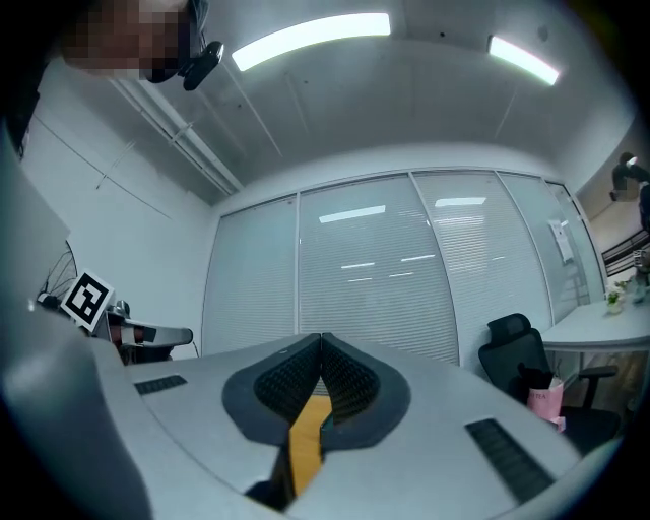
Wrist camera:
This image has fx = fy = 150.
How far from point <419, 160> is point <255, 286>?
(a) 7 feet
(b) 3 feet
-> (a) 7 feet
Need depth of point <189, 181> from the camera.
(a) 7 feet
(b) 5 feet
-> (b) 5 feet
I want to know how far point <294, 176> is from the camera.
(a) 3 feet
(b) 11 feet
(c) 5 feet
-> (c) 5 feet
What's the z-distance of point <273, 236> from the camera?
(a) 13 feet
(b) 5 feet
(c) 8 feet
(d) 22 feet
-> (b) 5 feet
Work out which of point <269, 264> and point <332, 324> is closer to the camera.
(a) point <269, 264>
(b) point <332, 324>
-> (b) point <332, 324>
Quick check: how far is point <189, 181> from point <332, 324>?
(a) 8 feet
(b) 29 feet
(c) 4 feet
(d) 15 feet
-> (a) 8 feet
